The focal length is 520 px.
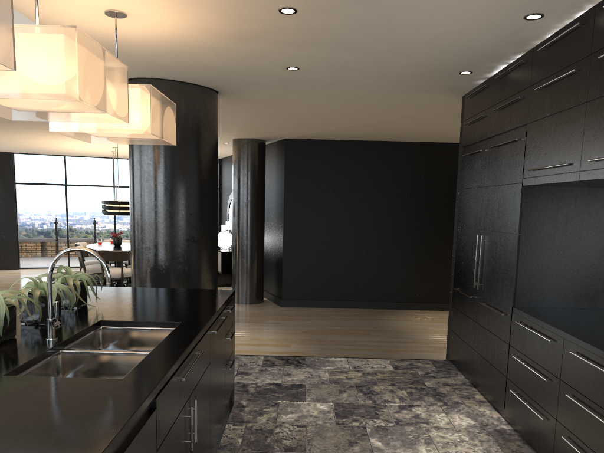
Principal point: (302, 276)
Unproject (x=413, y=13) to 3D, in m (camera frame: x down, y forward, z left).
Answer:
(-1.43, 2.84, -0.61)

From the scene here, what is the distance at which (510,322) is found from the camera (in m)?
3.59

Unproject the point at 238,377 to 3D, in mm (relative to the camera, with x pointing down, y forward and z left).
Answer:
(861, 4423, 544)

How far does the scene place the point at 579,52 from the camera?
276cm

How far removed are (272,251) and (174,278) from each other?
4358 millimetres

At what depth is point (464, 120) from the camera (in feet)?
15.6

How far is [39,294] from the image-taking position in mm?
2609

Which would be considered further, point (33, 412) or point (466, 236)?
point (466, 236)

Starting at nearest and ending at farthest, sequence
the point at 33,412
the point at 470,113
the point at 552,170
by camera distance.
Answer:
the point at 33,412 < the point at 552,170 < the point at 470,113

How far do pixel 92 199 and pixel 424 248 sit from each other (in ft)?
28.1

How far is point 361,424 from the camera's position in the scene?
11.6 feet

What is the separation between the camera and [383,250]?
336 inches

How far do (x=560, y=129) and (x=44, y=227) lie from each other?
12.4m

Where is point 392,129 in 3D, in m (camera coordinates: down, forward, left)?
(-2.00, 7.09, -1.23)

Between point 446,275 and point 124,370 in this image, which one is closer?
point 124,370

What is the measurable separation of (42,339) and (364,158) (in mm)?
6765

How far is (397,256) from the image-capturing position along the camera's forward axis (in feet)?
28.1

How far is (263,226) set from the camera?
8.80 meters

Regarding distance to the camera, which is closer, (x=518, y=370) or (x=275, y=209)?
(x=518, y=370)

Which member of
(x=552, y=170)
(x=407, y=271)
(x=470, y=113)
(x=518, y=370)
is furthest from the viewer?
(x=407, y=271)

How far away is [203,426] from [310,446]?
0.82 meters

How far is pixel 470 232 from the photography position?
4.48 metres

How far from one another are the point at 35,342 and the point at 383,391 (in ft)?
8.91
